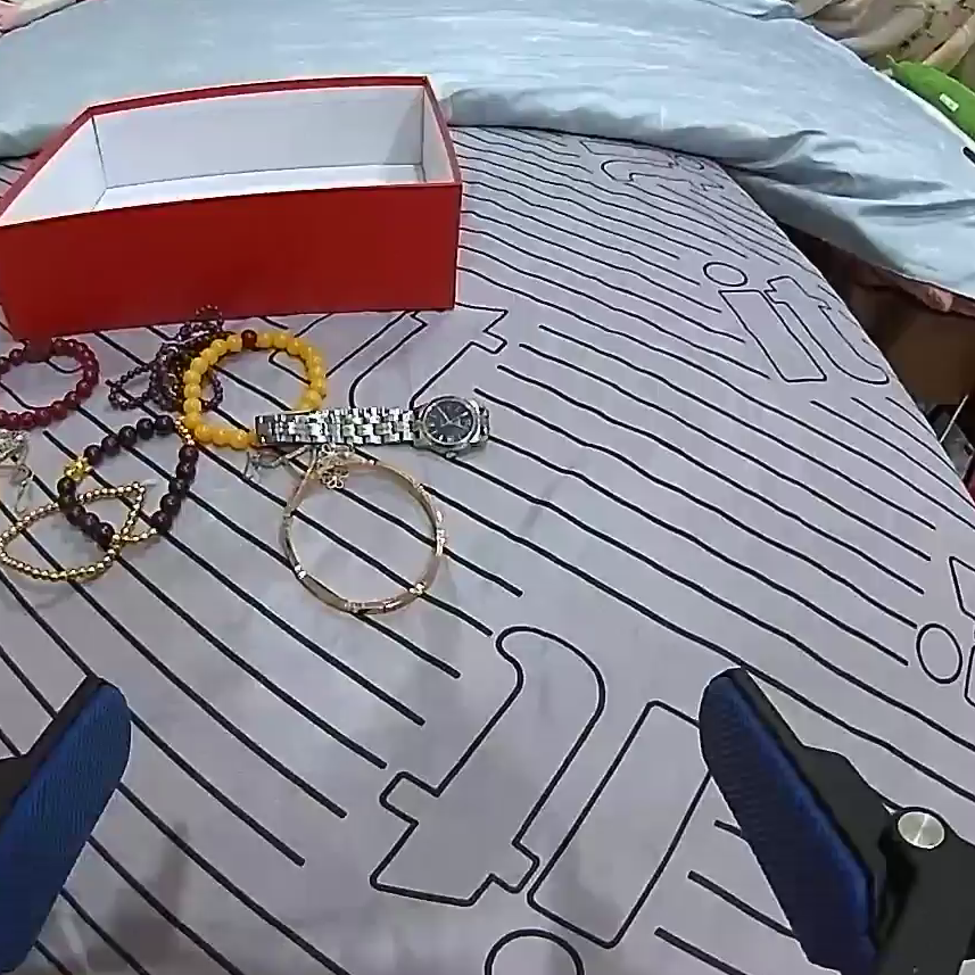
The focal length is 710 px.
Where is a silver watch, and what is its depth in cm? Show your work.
Location: (454, 424)
Edge pixels: (256, 426), (488, 426)
Apparent size = 488 − 256 = 232 px
True size ≈ 8.9 cm
Depth = focal length × true size / apparent size = 710 × 8.9 / 232 = 27.2 cm
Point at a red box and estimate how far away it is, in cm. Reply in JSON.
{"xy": [321, 193], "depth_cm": 27.7}
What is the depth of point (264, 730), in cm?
19.8
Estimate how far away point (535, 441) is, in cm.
27.7
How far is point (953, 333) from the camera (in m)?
0.554
